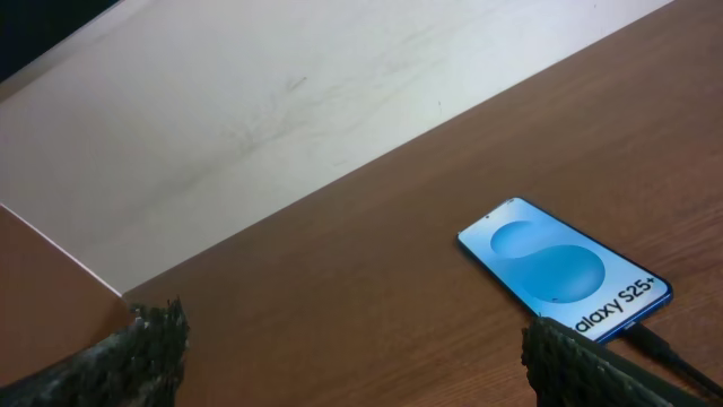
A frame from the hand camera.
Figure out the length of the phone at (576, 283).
15.6 centimetres.

